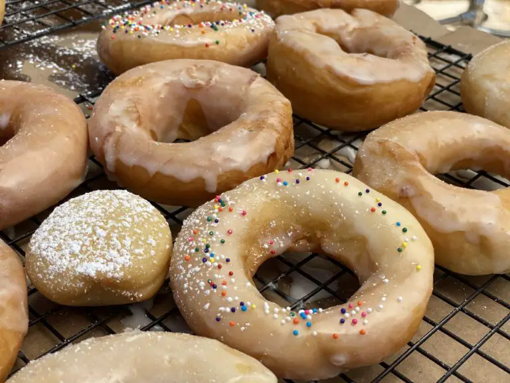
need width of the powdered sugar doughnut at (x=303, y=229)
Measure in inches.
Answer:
3.5 inches
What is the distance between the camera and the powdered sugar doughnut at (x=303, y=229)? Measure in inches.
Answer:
14.2 inches
